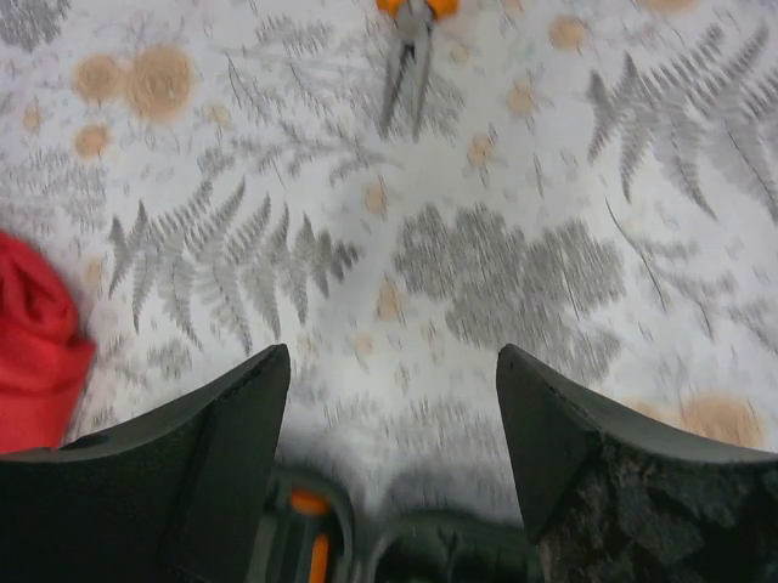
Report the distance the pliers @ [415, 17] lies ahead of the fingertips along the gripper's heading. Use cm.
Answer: 19.0 cm
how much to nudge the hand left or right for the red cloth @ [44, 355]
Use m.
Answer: Left: 0.191 m
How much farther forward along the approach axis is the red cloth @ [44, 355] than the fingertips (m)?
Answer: 0.059 m
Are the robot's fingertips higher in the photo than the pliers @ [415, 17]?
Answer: No
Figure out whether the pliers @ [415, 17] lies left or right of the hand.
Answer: Right
